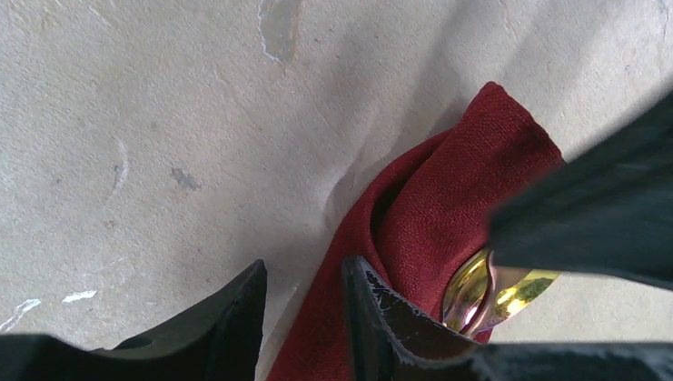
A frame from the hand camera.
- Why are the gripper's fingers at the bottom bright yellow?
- The gripper's fingers aren't bright yellow; they are black.
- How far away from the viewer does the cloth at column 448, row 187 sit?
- Around 14.0 centimetres.
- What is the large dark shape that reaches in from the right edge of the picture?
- A blurry, dark, flat-sided object
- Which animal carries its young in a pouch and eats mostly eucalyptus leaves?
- The koala
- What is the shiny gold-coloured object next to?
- The shiny gold-coloured object is next to the dark red fabric.
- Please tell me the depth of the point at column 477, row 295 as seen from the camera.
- Around 16.3 centimetres.
